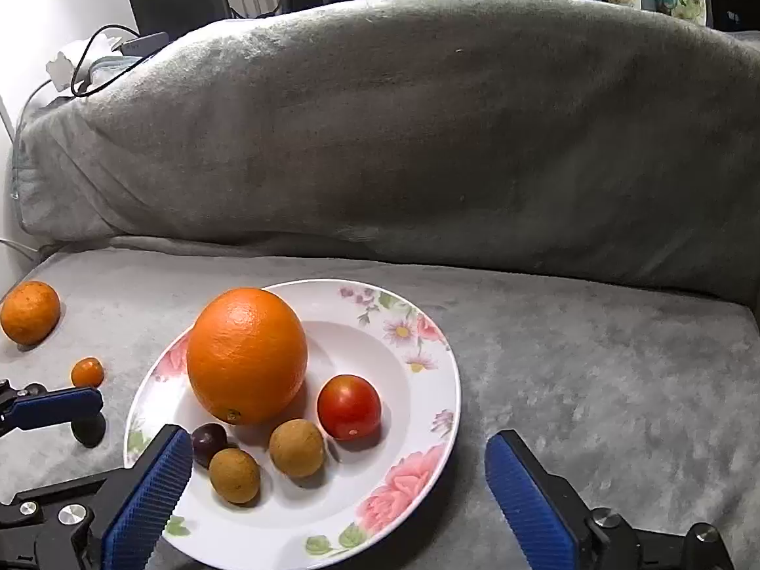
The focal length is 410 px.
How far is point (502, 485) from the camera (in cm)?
10.1
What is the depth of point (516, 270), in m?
0.270
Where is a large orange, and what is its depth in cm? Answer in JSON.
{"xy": [247, 347], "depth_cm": 18.6}
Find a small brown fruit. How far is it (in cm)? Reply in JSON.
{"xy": [233, 469], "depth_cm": 17.8}
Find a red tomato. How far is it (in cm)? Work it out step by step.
Location: (349, 404)
Endpoints: (349, 374), (349, 439)
Apparent span = 439 − 374 = 65 px
Actual span ≈ 3.1 cm
Depth = focal length × actual span ÷ apparent span = 410 × 3.1 ÷ 65 = 19.6 cm
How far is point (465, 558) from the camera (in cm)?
14.5
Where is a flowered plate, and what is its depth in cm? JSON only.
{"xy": [364, 330], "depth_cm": 23.6}
